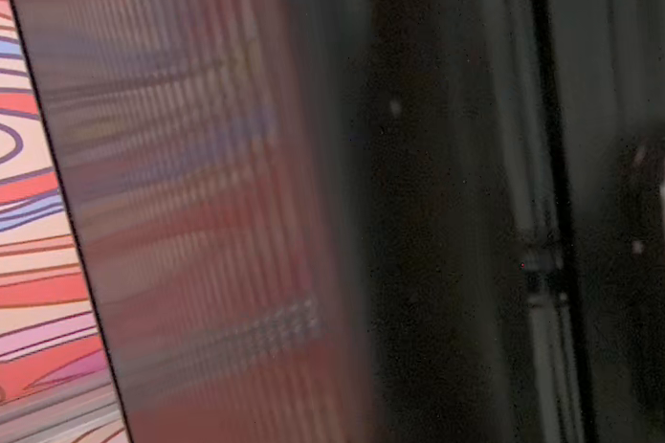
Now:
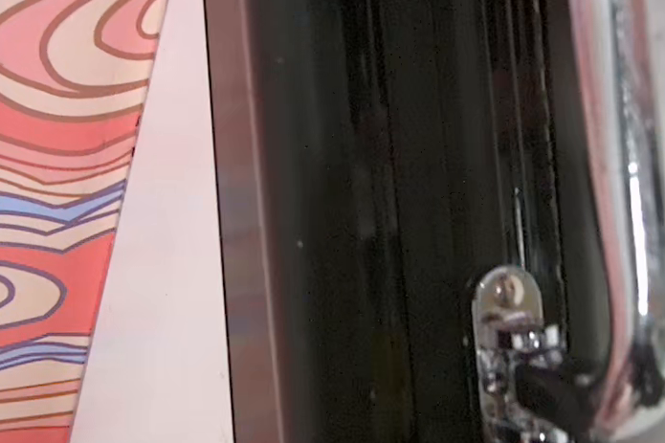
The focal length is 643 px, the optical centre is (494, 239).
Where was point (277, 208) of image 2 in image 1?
moved
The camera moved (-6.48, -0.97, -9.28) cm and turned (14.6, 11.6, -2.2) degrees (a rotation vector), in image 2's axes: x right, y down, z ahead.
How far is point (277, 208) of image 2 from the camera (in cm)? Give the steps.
In image 1: it moved, so can't triangulate
Depth ≈ 10.1 cm
